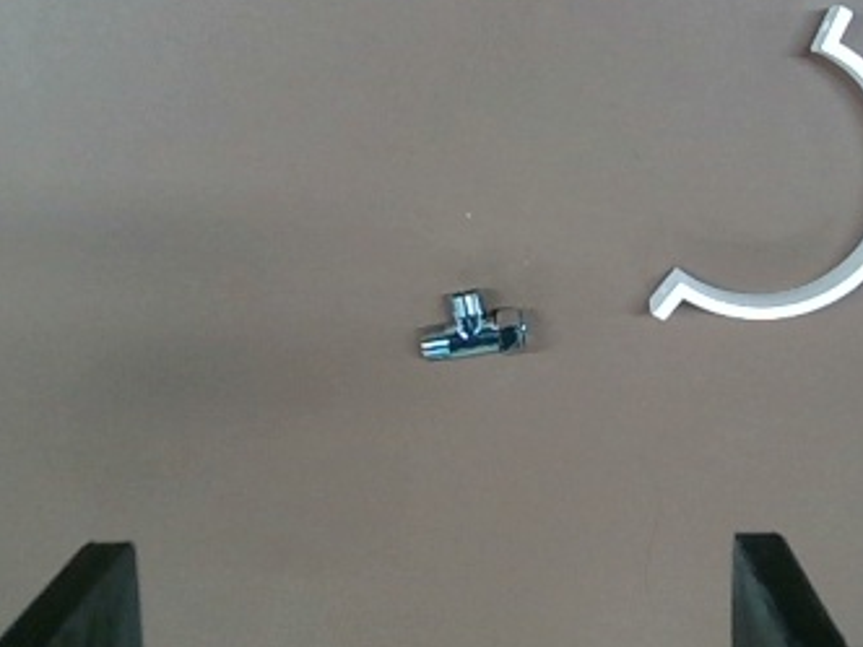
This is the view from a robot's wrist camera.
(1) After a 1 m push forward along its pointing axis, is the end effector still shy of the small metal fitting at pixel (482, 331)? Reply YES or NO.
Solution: NO
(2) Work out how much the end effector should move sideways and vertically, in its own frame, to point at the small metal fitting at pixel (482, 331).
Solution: left by 0.003 m, then down by 0.057 m
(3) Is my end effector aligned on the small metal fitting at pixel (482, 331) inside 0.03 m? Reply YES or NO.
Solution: NO
